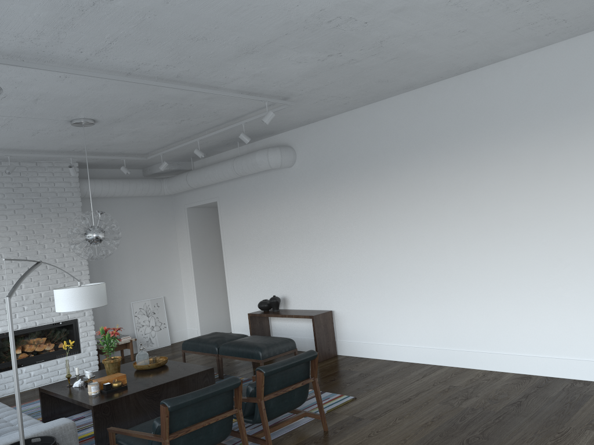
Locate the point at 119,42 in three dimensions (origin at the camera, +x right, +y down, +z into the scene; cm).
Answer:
(-128, -130, 371)

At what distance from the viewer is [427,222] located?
599 cm

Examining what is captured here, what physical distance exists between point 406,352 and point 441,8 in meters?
4.03

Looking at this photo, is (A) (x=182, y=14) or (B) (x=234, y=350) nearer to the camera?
(A) (x=182, y=14)

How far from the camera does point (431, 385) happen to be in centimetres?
530

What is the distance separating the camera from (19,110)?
16.6ft

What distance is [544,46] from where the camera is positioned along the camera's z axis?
4.95 meters

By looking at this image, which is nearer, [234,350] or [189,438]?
[189,438]

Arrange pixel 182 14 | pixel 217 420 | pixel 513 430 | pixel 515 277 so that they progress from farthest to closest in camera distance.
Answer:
1. pixel 515 277
2. pixel 513 430
3. pixel 217 420
4. pixel 182 14

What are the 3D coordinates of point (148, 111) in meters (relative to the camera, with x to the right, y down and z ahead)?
(-1.62, -1.21, 5.61)

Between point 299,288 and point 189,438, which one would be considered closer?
point 189,438

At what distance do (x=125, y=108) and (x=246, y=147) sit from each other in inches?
115

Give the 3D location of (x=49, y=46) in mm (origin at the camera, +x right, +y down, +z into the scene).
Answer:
(-1759, -1251, 3657)

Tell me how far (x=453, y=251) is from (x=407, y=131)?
150cm

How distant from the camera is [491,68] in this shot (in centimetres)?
535

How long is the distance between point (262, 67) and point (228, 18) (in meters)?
1.10

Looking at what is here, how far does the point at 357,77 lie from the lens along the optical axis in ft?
17.2

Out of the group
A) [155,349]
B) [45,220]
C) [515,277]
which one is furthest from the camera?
[155,349]

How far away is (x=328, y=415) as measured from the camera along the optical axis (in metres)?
4.75

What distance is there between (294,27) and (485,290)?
345 cm

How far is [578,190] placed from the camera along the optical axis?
4.84 m

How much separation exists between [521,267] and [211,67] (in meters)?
3.62

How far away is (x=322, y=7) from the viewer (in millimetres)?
3545
